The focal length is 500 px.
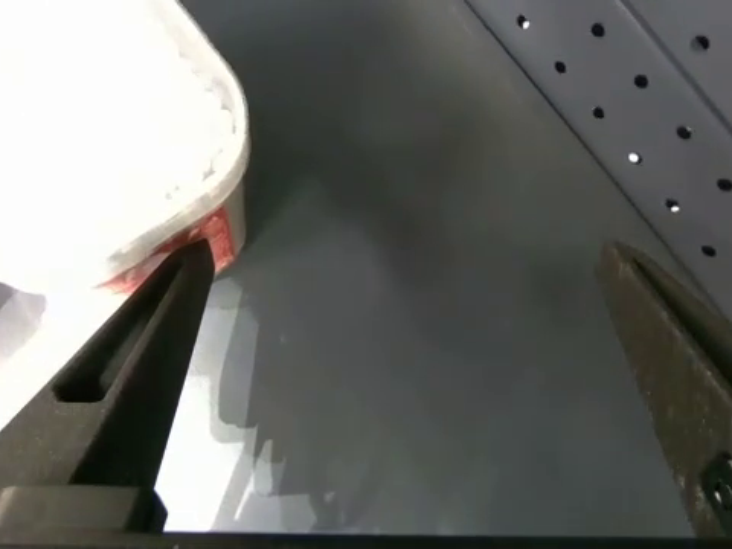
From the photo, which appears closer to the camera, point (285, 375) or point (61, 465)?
point (61, 465)

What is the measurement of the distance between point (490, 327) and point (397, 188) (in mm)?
67

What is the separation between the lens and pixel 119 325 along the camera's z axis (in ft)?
0.32

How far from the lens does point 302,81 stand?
0.20m

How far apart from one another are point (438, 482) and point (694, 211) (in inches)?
5.77

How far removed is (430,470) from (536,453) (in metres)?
0.04

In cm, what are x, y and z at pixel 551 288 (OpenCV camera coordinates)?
(7.7, 0.6, 20.8)

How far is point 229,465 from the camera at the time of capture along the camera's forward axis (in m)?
0.18

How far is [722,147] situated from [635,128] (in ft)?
0.10

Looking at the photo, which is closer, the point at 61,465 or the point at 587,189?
the point at 61,465

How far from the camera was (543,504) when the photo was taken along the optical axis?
0.629 feet

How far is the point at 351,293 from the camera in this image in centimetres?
19.1

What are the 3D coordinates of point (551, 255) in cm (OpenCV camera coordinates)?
(7.8, -0.8, 21.0)

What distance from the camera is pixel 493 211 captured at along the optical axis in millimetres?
208

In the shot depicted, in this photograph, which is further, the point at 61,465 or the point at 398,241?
the point at 398,241

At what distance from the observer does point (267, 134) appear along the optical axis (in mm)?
195

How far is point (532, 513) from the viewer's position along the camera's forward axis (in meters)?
0.19

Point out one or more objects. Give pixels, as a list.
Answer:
- tub [46,138]
